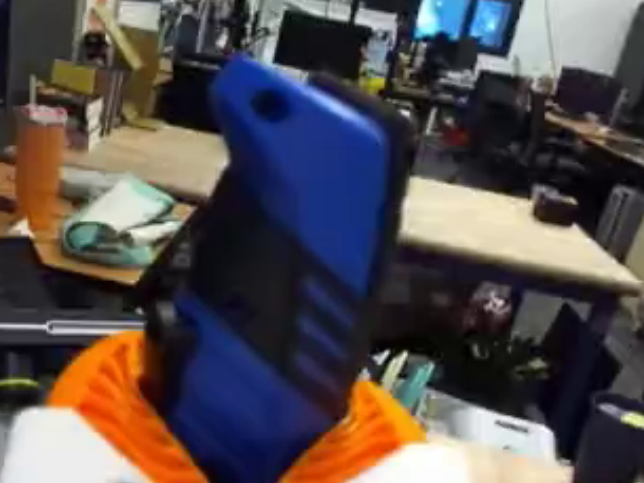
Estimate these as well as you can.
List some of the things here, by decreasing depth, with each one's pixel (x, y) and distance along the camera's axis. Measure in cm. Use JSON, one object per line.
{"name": "black computer monitor", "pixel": [579, 91], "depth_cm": 590.7}
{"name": "black office chair", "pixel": [495, 119], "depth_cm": 577.3}
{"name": "black office chair", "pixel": [545, 157], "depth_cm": 554.0}
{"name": "orange cup", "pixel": [41, 131], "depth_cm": 155.6}
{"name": "teal cloth", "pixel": [87, 235], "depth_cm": 155.3}

